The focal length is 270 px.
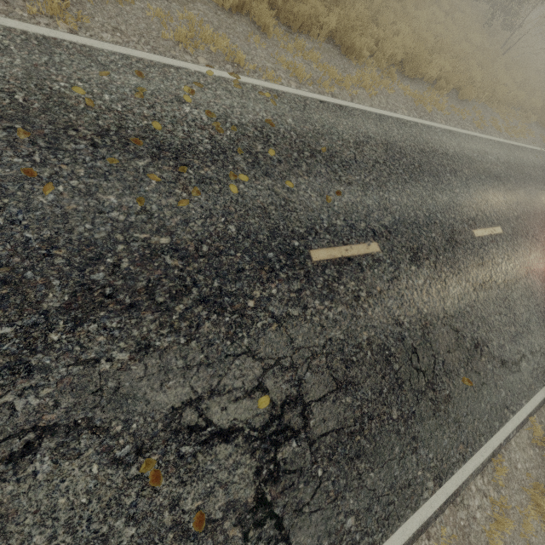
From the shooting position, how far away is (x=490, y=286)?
6020 mm

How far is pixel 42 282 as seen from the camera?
2.51 meters

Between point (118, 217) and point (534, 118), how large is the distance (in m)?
19.3

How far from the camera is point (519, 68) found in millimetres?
15625

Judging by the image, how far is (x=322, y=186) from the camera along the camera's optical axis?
474 centimetres

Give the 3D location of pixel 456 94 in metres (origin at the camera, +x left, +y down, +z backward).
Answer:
(-7.11, -6.92, -10.56)

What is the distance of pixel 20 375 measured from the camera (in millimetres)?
2232

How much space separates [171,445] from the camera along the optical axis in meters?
2.53

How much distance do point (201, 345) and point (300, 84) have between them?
5948 mm

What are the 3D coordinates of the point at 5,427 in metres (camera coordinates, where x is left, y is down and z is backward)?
(2.06, 1.20, -2.10)

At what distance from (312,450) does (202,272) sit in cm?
241

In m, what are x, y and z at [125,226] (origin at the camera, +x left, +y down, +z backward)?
(1.63, -0.52, -3.03)

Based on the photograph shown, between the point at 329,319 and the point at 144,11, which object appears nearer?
the point at 329,319

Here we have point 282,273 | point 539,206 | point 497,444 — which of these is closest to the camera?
point 282,273

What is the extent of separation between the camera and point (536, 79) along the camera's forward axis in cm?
1741

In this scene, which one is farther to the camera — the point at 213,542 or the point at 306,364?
the point at 306,364

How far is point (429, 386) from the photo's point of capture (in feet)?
13.9

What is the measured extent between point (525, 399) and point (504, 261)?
3189 millimetres

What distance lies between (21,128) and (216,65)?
3.47 metres

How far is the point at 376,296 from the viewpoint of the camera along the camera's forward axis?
436 centimetres

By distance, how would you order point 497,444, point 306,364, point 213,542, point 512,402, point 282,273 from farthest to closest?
point 512,402 > point 497,444 > point 282,273 > point 306,364 > point 213,542

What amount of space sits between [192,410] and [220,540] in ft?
3.71

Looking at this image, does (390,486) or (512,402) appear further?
(512,402)
